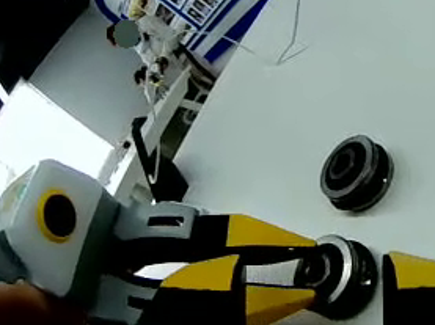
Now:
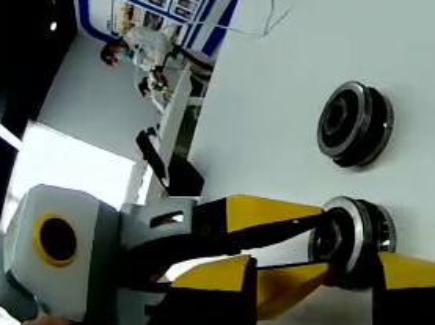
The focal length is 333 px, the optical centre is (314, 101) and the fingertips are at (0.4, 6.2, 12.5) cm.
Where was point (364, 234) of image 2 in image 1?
[351, 271]
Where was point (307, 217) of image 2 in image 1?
[301, 247]
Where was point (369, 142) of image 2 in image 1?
[368, 192]
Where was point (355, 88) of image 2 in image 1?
[364, 143]
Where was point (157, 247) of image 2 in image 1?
[151, 244]
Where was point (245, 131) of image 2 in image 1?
[243, 151]
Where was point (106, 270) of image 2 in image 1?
[95, 254]
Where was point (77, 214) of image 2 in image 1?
[81, 196]
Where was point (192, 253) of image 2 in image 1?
[184, 256]
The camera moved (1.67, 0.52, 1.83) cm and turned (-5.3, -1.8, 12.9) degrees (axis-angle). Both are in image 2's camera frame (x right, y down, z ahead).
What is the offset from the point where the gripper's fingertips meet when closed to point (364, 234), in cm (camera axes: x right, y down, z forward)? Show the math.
Same point in image 1: (351, 271)
Lens distortion: too large to triangulate
Depth ≈ 12.4 cm
Right of the camera ≈ 2.0 cm
Down from the camera ≈ 5.3 cm
From the fingertips = (right, down, depth) - fingertips = (2.0, 5.3, 12.4) - (0.4, 6.2, 12.5) = (1.6, -0.9, -0.1) cm
Would the fingertips close on that exact spot? yes
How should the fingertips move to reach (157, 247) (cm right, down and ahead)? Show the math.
Same point in image 1: (151, 244)
Lens distortion: too large to triangulate
Depth ≈ 15.7 cm
Right of the camera ≈ -8.7 cm
Down from the camera ≈ 8.1 cm
From the fingertips = (right, down, depth) - fingertips = (-8.7, 8.1, 15.7) - (0.4, 6.2, 12.5) = (-9.1, 1.9, 3.2) cm
Would the fingertips close on that exact spot? no
